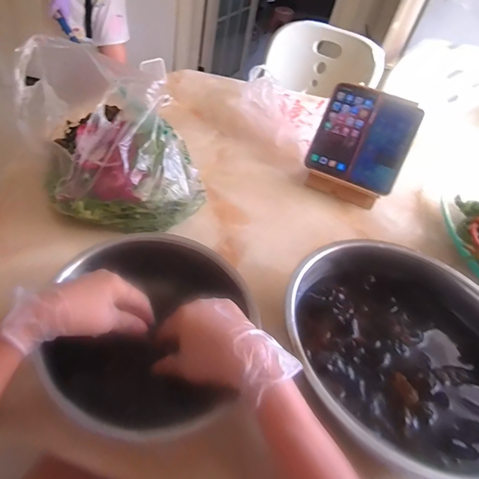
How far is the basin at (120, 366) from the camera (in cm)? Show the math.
Endpoints: (34, 362), (259, 316)
True size ≈ 26.4 cm
Apparent size = sqrt((259 - 34)^2 + (362 - 316)^2) = 230 px
Focal length ≈ 370 px
Distance from the camera = focal length * true size / apparent size = 370 * 26.4 / 230 = 42.5 cm
